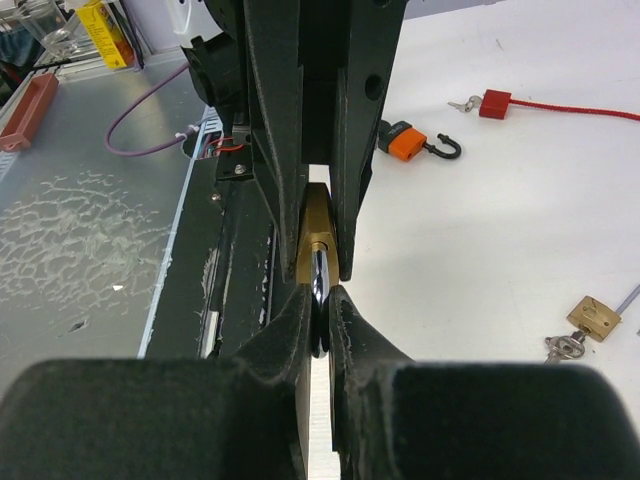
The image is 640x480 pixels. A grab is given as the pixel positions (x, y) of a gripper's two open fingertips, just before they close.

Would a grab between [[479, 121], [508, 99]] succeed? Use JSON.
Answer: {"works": true}

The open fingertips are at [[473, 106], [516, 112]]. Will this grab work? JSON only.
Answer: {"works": true}

